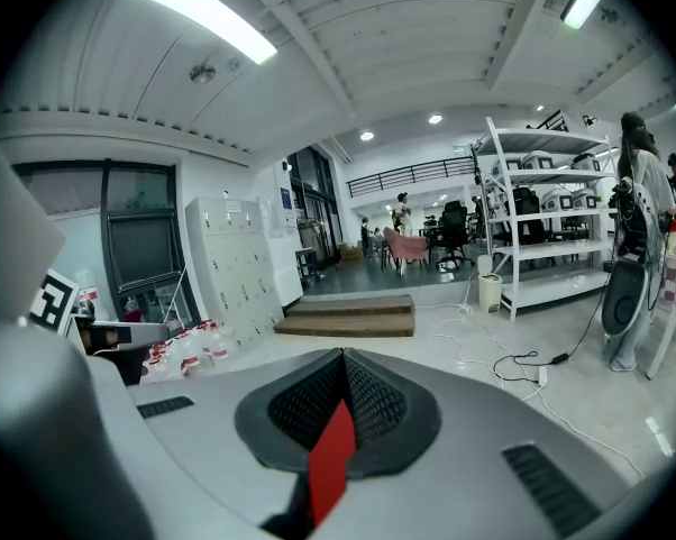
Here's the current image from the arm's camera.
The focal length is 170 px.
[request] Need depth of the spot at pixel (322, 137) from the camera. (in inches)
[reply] 78.4 in from the camera.
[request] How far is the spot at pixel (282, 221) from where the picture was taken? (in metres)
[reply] Its depth is about 3.156 m.
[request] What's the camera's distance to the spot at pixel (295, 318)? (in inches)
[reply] About 88.7 in.
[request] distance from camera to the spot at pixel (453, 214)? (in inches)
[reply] 97.5 in from the camera.
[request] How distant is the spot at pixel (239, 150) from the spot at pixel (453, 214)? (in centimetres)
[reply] Just about 367.7 cm.
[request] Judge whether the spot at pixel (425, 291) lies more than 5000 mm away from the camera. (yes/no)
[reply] no
